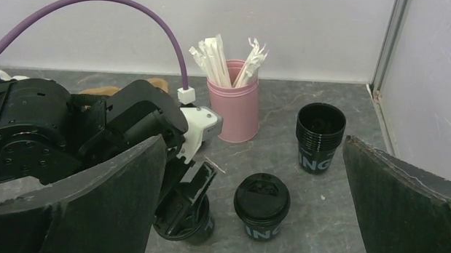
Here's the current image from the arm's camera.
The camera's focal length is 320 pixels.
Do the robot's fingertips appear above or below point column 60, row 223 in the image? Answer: above
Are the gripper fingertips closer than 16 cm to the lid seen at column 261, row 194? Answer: nope
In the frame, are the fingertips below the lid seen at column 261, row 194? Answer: nope
